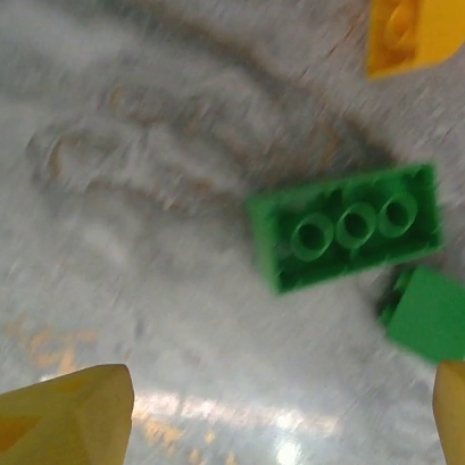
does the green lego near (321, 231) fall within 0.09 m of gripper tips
Yes
